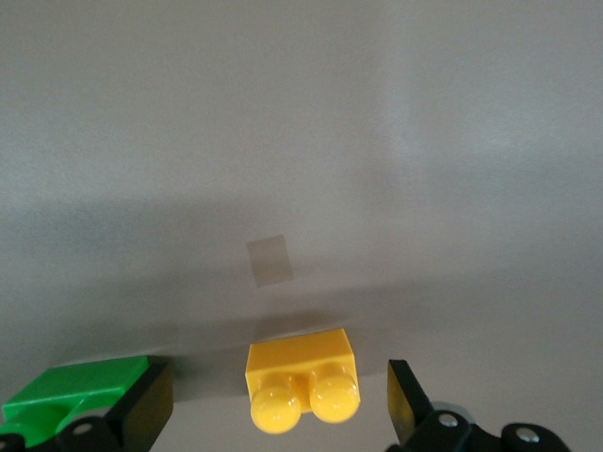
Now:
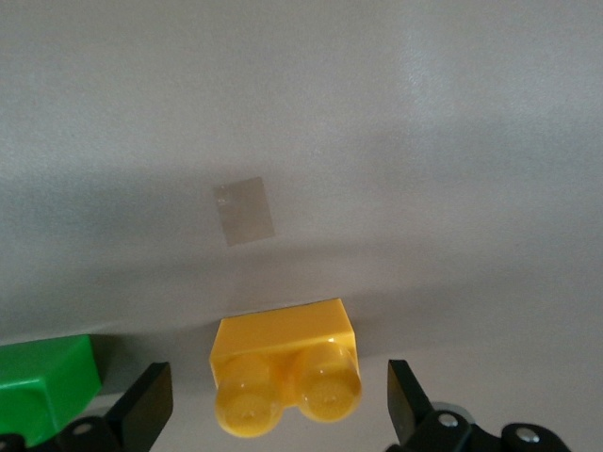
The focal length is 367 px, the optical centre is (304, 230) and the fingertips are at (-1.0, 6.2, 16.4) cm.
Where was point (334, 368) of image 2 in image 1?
[338, 382]
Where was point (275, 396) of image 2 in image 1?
[295, 404]
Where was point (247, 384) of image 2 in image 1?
[273, 394]
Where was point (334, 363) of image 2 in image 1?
[338, 378]
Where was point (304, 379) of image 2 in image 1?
[316, 391]
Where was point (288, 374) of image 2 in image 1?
[304, 386]
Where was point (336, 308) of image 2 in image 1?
[340, 336]
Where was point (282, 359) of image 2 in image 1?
[298, 375]
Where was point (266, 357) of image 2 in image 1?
[286, 373]
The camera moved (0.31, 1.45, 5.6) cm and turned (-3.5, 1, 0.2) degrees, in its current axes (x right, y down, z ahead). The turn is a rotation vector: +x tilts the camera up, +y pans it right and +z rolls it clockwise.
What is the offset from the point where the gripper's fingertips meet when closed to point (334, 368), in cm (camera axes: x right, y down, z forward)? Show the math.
Match in image 1: (338, 382)
Lens distortion: small
Corrected for the turn = (338, 382) rotated by (3.5, -1, -0.2) degrees = (331, 356)
Parallax in y = 356 - 368 = -12 px
Pixels from centre = 356 - 230 = 126 px
Depth = (focal length * move down - pixels from centre * move ahead) / parallax = (367 * 1.45 - 126 * 5.6) / (-12) = (532.15 - 705.6) / (-12) = -173.45 / (-12) = 14.5 cm
Right of the camera = (x - centre x) * depth / focal length = (334 - 304) * 14.5 / 367 = 1.2 cm
Down from the camera = (y - centre y) * depth / focal length = (368 - 230) * 14.5 / 367 = 5.5 cm
From the fingertips = (right, down, depth) - fingertips = (1.2, 5.5, 14.5) - (-1.0, 6.2, 16.4) = (2.2, -0.7, -1.9) cm
Is that point where the fingertips would close? maybe
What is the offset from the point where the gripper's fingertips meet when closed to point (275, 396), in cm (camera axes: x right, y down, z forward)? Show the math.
Match in image 1: (295, 404)
Lens distortion: small
Corrected for the turn = (295, 404) rotated by (3.5, -1, -0.2) degrees = (289, 377)
Parallax in y = 377 - 396 = -19 px
Pixels from centre = 377 - 230 = 147 px
Depth = (focal length * move down - pixels from centre * move ahead) / parallax = (367 * 1.45 - 147 * 5.6) / (-19) = (532.15 - 823.2) / (-19) = -291.05 / (-19) = 15.3 cm
Right of the camera = (x - centre x) * depth / focal length = (275 - 304) * 15.3 / 367 = -1.2 cm
Down from the camera = (y - centre y) * depth / focal length = (396 - 230) * 15.3 / 367 = 6.9 cm
From the fingertips = (right, down, depth) - fingertips = (-1.2, 6.9, 15.3) - (-1.0, 6.2, 16.4) = (-0.2, 0.7, -1.1) cm
Is that point where the fingertips would close? yes
